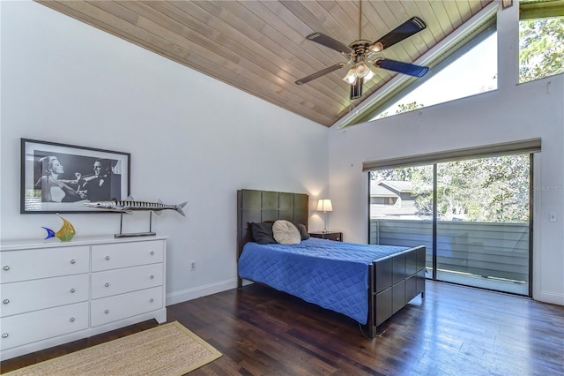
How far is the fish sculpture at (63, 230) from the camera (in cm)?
227.5
